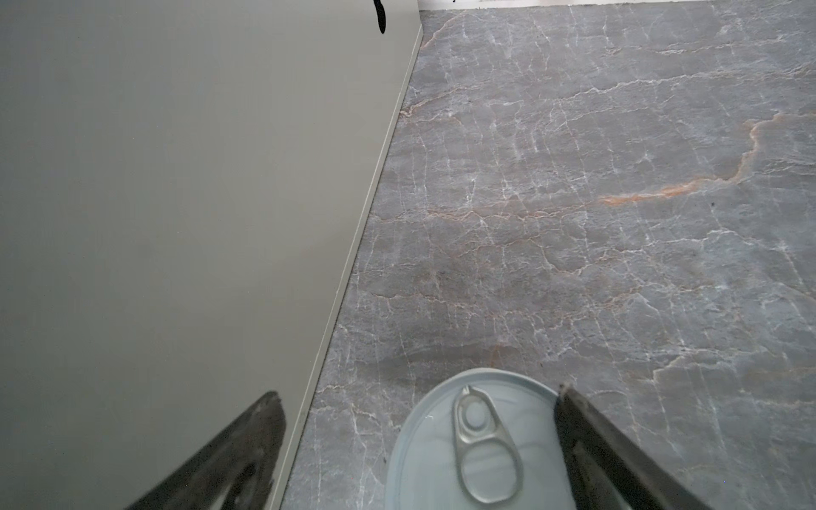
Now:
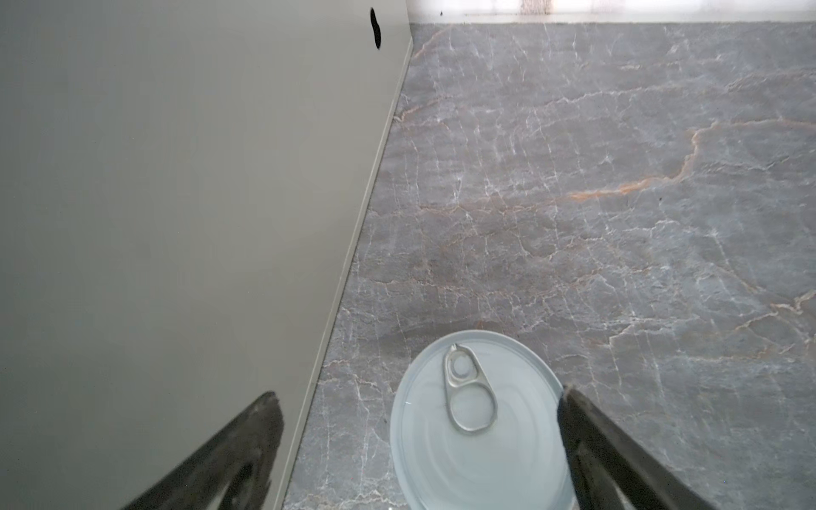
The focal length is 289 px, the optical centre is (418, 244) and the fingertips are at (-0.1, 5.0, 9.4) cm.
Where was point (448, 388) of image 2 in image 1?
[458, 443]
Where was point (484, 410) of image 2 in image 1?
[504, 476]
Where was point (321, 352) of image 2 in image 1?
[315, 375]
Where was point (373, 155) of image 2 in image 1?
[376, 153]
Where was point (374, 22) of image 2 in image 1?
[379, 8]
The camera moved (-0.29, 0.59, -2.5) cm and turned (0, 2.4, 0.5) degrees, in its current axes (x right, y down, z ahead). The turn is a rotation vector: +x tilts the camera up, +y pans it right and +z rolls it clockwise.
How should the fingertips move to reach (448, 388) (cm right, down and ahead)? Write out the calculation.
Match in image 1: (458, 443)
Lens distortion: small
With the camera's turn undone = (458, 443) rotated by (0, -2.4, -0.5) degrees = (447, 442)
Parallax in y = 442 − 388 = 54 px
Pixels from centre = 442 − 244 = 198 px
Depth = (focal length × move down − pixels from centre × move ahead) / parallax = (289 × 0.59 − 198 × (-2.5)) / 54 = (170.51 − (-495)) / 54 = 665.51 / 54 = 12.3 cm
Right of the camera ≈ 1.3 cm
Down from the camera ≈ 5.7 cm
From the fingertips = (right, down, depth) − fingertips = (1.3, 5.7, 12.3) − (-0.1, 5.0, 9.4) = (1.4, 0.7, 2.9) cm
Between the fingers? no
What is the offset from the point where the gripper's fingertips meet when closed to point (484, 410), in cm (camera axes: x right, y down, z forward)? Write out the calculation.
Match in image 1: (504, 476)
Lens distortion: small
With the camera's turn undone = (504, 476) rotated by (0, -2.4, -0.5) degrees = (493, 473)
Parallax in y = 473 − 410 = 63 px
Pixels from centre = 473 − 244 = 229 px
Depth = (focal length × move down − pixels from centre × move ahead) / parallax = (289 × 0.59 − 229 × (-2.5)) / 63 = (170.51 − (-572.5)) / 63 = 743.01 / 63 = 11.8 cm
Right of the camera ≈ 2.7 cm
Down from the camera ≈ 6.3 cm
From the fingertips = (right, down, depth) − fingertips = (2.7, 6.3, 11.8) − (-0.1, 5.0, 9.4) = (2.8, 1.3, 2.4) cm
Between the fingers? no
